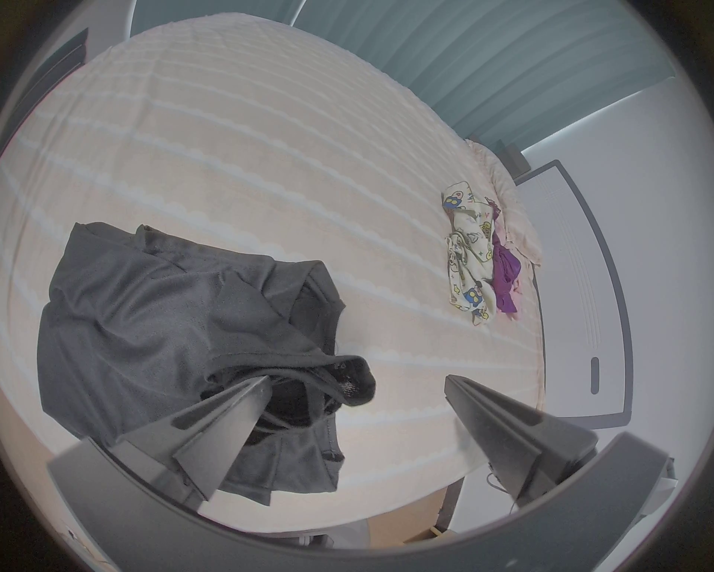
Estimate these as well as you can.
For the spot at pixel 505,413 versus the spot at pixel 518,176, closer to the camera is the spot at pixel 505,413.
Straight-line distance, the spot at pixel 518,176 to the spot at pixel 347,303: 155.6 centimetres.
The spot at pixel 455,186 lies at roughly 38.8 centimetres from the camera.
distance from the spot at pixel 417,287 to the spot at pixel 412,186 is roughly 22.2 centimetres
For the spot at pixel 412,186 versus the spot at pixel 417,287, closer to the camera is the spot at pixel 417,287.
